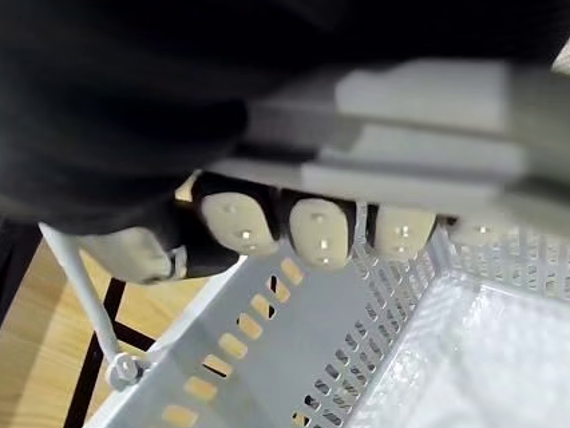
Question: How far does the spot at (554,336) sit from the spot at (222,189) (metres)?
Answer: 0.31 metres

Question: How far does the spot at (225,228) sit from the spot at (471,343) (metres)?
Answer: 0.28 metres

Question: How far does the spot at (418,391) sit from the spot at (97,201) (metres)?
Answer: 0.30 metres

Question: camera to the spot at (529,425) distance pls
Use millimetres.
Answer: 250 millimetres

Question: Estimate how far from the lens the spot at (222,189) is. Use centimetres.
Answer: 8 centimetres

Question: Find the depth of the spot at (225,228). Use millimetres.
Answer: 91 millimetres

